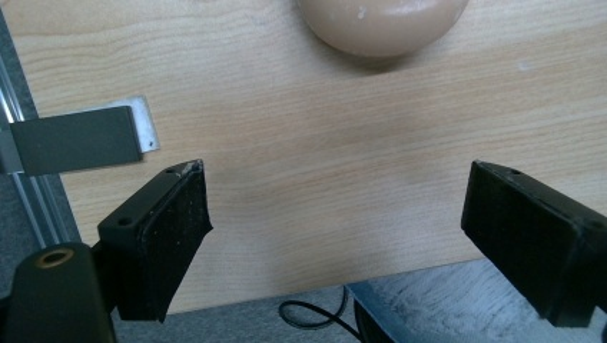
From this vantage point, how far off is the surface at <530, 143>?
11.4 centimeters

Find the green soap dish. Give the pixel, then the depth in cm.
No green soap dish in view, so I can't say.

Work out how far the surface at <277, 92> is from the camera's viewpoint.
11.1 centimeters

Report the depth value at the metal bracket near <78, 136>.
11.2 centimeters

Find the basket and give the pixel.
I don't see any basket in this image.

